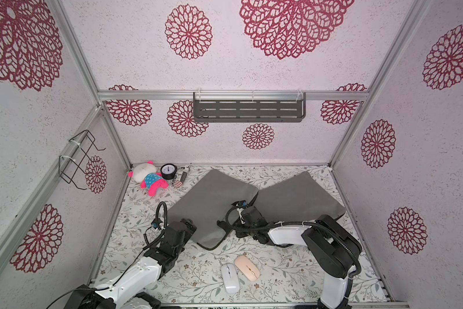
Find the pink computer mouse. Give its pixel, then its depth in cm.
(246, 266), 85.0 cm
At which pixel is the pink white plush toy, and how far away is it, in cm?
(146, 173), 110.1 cm
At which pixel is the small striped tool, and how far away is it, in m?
(178, 182), 1.114 m
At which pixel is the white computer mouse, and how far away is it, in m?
(230, 276), 0.827 m
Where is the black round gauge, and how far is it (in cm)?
(168, 170), 117.7 cm
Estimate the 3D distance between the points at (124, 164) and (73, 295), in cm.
90.9
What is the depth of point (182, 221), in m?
0.809
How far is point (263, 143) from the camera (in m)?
1.183
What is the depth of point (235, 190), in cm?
109.9
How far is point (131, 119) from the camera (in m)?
1.051
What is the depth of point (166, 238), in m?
0.670
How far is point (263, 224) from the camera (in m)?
0.770
